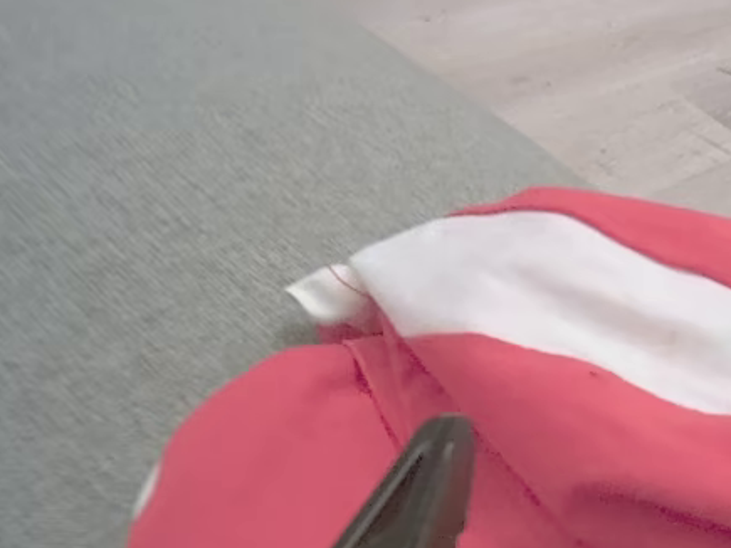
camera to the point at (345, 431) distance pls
approximately 170 millimeters
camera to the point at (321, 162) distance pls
approximately 280 millimeters
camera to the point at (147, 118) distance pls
approximately 285 millimeters
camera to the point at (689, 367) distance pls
approximately 142 millimeters
